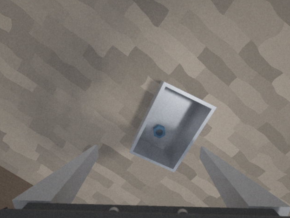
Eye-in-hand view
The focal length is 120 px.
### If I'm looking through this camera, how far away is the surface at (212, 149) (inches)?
Relative to the camera, the surface at (212, 149) sits at a depth of 7.2 inches.

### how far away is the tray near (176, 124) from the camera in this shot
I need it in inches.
In this image, the depth of the tray near (176, 124) is roughly 6.8 inches.

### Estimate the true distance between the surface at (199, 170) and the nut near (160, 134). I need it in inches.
From the surface at (199, 170) to the nut near (160, 134) it is 3.6 inches.

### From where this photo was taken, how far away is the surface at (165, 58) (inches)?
The distance between the lens and the surface at (165, 58) is 6.1 inches.

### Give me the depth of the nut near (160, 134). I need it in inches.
The depth of the nut near (160, 134) is 6.9 inches.

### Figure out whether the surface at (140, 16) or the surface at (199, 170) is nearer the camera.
Between the surface at (199, 170) and the surface at (140, 16), the one more in the foreground is the surface at (140, 16).

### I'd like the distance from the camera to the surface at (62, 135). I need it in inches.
Relative to the camera, the surface at (62, 135) sits at a depth of 7.6 inches.

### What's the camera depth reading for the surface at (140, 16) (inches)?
Relative to the camera, the surface at (140, 16) sits at a depth of 5.7 inches.

